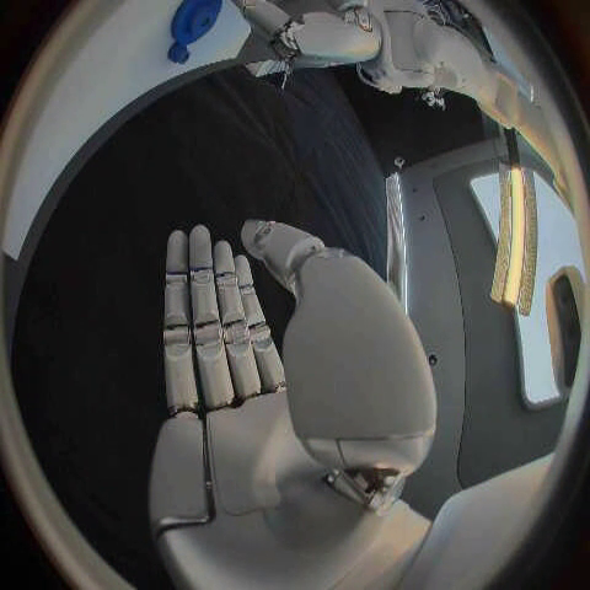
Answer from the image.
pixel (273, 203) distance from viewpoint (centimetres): 69.3
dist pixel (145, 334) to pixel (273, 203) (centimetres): 62.7
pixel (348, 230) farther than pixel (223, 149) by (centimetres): 64.6
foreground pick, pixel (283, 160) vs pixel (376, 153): pixel (283, 160)
